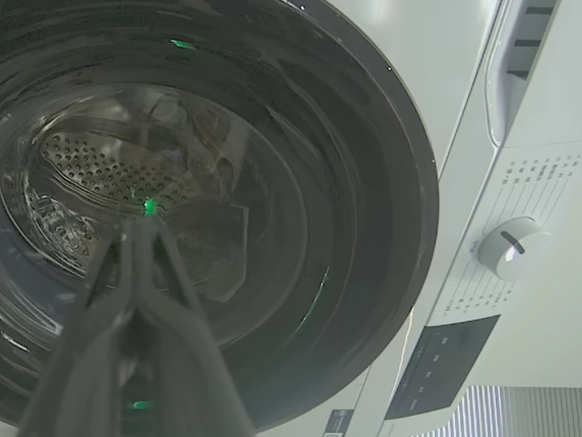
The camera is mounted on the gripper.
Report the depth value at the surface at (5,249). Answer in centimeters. 43.4
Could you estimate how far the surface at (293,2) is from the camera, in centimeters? 31.6
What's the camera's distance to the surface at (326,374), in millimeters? 510
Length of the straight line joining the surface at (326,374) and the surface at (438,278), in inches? 5.7
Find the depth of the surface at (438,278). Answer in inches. 21.6
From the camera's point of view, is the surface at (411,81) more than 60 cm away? No.
